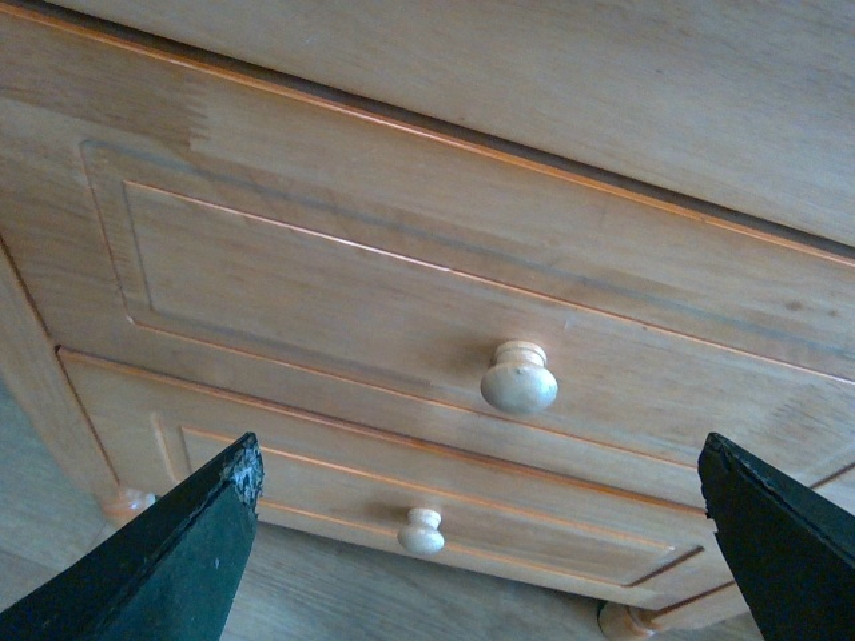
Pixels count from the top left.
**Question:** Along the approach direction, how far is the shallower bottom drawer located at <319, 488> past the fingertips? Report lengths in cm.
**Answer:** 13.3 cm

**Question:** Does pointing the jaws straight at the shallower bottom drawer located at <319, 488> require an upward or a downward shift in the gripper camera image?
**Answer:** down

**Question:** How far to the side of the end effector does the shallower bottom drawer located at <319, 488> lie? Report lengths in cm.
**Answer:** left 6.8 cm

